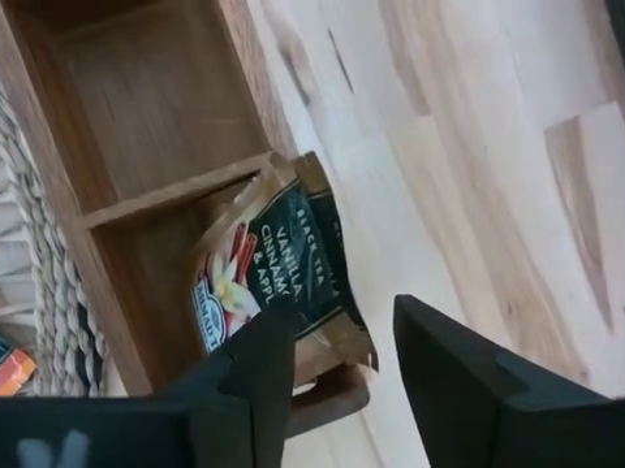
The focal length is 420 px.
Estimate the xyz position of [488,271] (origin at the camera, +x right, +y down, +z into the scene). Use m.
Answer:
(0.082, 0.017, 0.198)

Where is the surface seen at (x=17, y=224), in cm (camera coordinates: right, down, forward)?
(-12.0, -0.4, 16.9)

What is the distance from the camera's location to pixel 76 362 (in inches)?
6.91

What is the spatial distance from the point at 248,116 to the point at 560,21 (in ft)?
0.489

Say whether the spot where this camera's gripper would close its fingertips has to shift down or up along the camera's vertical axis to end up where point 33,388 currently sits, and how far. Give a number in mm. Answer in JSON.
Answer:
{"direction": "down", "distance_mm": 45}

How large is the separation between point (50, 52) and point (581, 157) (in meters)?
0.229

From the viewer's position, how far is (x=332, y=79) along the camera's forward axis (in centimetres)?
18.4

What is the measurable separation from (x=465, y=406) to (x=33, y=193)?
17.7 centimetres

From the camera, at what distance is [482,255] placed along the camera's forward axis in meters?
0.198

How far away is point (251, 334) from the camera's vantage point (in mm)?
79

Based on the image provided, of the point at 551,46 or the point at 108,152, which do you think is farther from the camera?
the point at 551,46

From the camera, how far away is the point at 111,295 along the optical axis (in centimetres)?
13.4

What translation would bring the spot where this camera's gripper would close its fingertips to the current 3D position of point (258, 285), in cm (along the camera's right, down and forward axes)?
(-2.5, -0.4, 1.9)

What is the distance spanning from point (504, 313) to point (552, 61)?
4.67 inches

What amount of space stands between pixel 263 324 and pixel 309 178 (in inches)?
1.98

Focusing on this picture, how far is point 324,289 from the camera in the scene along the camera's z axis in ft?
0.385

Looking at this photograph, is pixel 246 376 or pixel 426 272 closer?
pixel 246 376

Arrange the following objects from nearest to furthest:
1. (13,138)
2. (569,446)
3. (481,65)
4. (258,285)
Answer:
(569,446), (258,285), (13,138), (481,65)

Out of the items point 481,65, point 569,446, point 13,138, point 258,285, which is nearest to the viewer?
point 569,446

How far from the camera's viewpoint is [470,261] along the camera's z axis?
19.7cm

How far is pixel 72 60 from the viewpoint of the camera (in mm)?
165

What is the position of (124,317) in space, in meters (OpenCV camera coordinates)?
(-0.061, 0.027, 0.135)

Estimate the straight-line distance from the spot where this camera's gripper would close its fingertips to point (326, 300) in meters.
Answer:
0.010

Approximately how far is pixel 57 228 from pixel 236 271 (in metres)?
0.091

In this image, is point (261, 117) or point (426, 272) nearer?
point (261, 117)

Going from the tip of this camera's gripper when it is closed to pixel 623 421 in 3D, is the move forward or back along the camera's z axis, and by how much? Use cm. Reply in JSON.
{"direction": "back", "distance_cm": 7.0}

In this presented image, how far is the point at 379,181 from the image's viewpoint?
190mm
